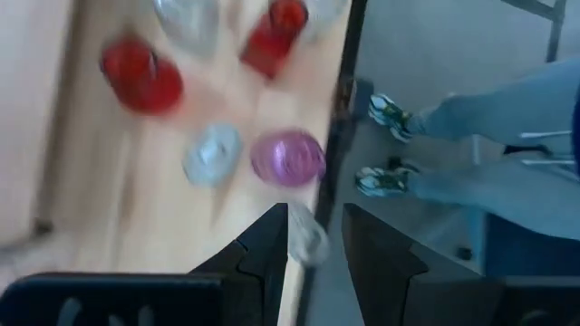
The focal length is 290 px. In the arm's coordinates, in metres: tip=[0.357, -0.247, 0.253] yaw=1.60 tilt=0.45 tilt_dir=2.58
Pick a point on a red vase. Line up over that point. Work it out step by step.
Red vase: at (143, 77)
Going straight down, the gripper lands at: (245, 185)
Error right in the picture: about -0.095 m
Error up in the picture: about 0.095 m
Picture right, in the arm's axes = (cos(yaw), sin(yaw)) = (cos(1.60), sin(1.60)) = (-0.029, 1.000)
Picture up, in the arm's axes = (-sin(yaw), cos(yaw)) = (-1.000, -0.029)
Move = error right * picture right + error up * picture up = -0.095 * (-0.029, 1.000) + 0.095 * (-1.000, -0.029) = (-0.092, -0.098) m
Target = tip + move = (0.357, -0.247) + (-0.092, -0.098) = (0.265, -0.345) m
Length of the move = sqrt((-0.092)^2 + (-0.098)^2) = 0.134 m
Lined up already (within 0.02 m)? 0.134 >= 0.02, so no
